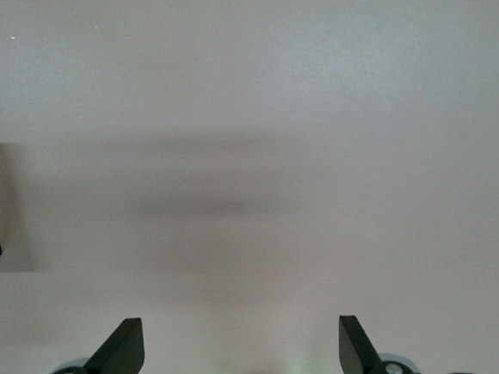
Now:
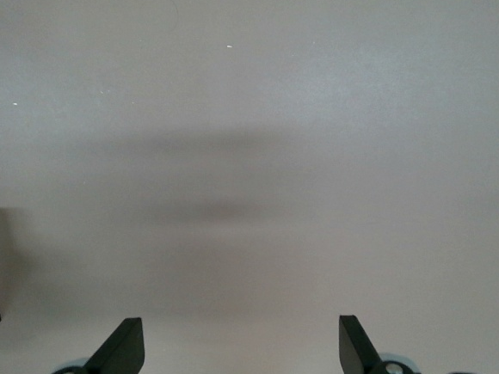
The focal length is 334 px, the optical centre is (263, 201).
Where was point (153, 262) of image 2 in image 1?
[145, 196]
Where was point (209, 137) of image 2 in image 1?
[197, 73]
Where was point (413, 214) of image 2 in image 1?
[387, 150]
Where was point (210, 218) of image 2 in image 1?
[198, 153]
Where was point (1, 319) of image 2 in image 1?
[1, 252]
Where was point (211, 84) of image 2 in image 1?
[199, 21]
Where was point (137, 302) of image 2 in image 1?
[129, 235]
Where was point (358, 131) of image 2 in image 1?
[336, 69]
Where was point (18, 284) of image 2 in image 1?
[17, 217]
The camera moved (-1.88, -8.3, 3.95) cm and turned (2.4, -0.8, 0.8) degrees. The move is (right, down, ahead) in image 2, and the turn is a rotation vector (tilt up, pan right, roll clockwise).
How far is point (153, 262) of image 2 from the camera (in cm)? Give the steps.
Same point in image 1: (145, 196)
Lens distortion: small
Corrected for the turn = (145, 196) rotated by (-2.4, 0.8, -0.8) degrees = (150, 212)
Parallax in y = 212 - 262 = -50 px
Pixels from centre = 212 - 201 = 11 px
Depth = (focal length * move down - pixels from centre * move ahead) / parallax = (334 * (-8.3) - 11 * 3.95) / (-50) = (-2772.2 - 43.45) / (-50) = -2815.65 / (-50) = 56.3 cm
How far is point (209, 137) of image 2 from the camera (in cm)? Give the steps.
Same point in image 1: (197, 73)
Lens distortion: small
Corrected for the turn = (197, 73) rotated by (-2.4, 0.8, -0.8) degrees = (201, 90)
Parallax in y = 90 - 137 = -47 px
Pixels from centre = 90 - 201 = -111 px
Depth = (focal length * move down - pixels from centre * move ahead) / parallax = (334 * (-8.3) - (-111) * 3.95) / (-47) = (-2772.2 - (-438.45)) / (-47) = -2333.75 / (-47) = 49.7 cm
